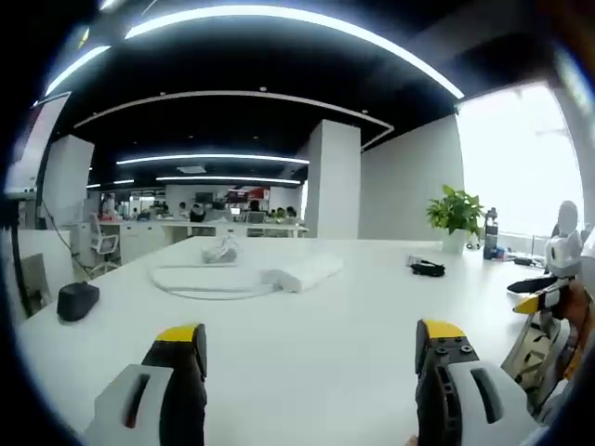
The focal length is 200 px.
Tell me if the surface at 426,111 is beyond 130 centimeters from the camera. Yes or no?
yes
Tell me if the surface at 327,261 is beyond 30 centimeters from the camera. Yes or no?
yes
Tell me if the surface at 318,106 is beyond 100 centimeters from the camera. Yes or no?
yes
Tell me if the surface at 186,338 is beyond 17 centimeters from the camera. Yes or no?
no
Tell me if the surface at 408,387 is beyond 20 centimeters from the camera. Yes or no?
no
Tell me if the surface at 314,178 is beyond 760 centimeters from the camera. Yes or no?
no
